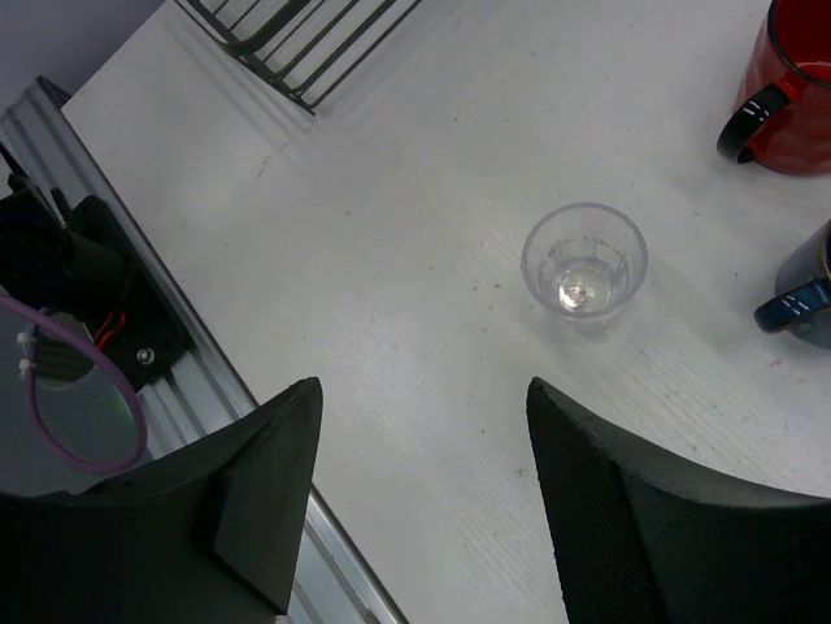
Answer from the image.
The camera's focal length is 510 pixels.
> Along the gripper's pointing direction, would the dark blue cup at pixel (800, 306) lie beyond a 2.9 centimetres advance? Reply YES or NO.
YES.
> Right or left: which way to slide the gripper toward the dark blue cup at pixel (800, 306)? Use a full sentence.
In this image, the dark blue cup at pixel (800, 306) sits on the gripper's right.
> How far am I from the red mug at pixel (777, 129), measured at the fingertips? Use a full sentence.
The red mug at pixel (777, 129) lies roughly 26.3 centimetres from the fingertips.
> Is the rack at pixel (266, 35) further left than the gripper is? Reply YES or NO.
YES.
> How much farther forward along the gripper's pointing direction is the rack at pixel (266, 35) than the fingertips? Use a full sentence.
Counting only the direction the gripper points, the rack at pixel (266, 35) is ahead of the jaw tips by 26.0 centimetres.
